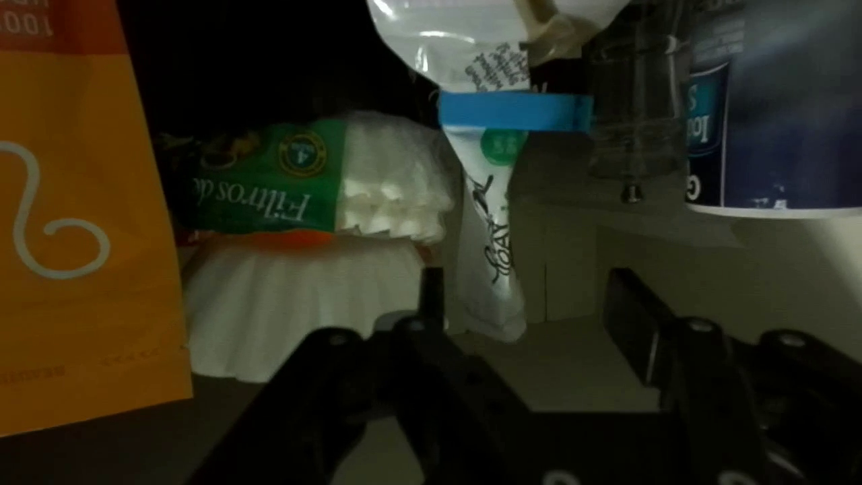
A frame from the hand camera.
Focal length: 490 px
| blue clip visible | 1 |
